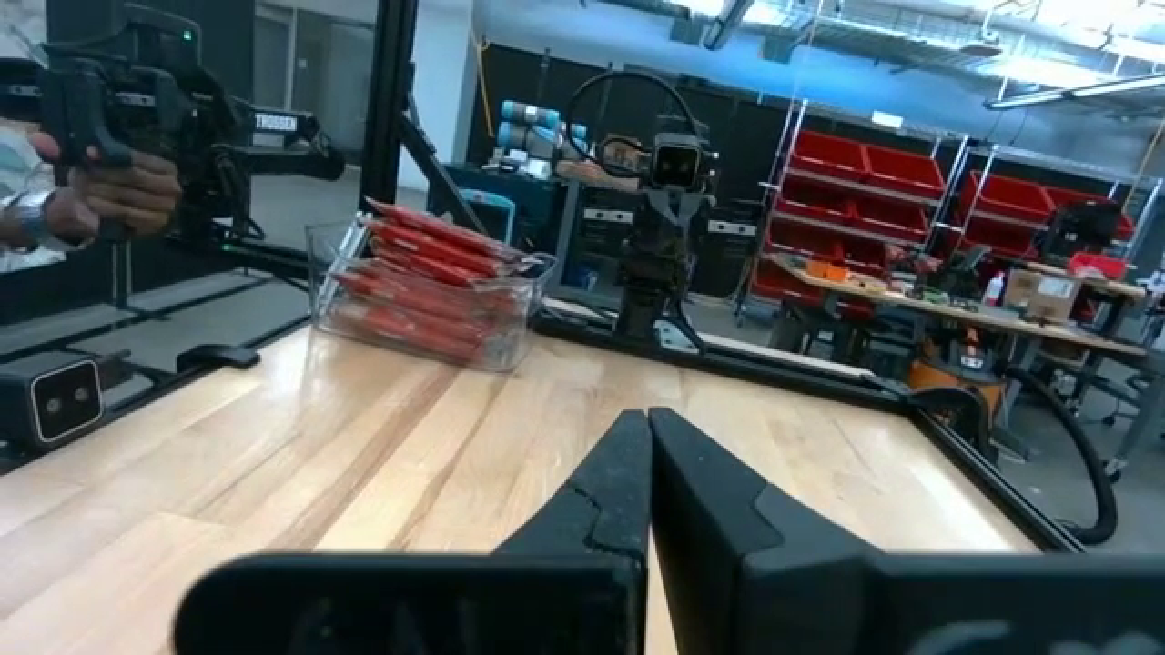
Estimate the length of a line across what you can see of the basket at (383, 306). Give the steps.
Actual span ≈ 24.3 cm
Edges: (311, 278), (531, 315)
Apparent span = √((531 - 311)² + (315 - 278)²) = 223 px
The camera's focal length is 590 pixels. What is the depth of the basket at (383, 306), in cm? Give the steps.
Distance = focal length · actual span / apparent span = 590 · 24.3 / 223 = 64.3 cm
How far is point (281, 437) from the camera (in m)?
0.422
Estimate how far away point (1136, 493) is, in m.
2.707
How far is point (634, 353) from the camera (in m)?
0.748
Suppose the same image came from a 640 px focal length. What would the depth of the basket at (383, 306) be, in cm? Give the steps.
Distance = focal length · actual span / apparent span = 640 · 24.3 / 223 = 69.7 cm
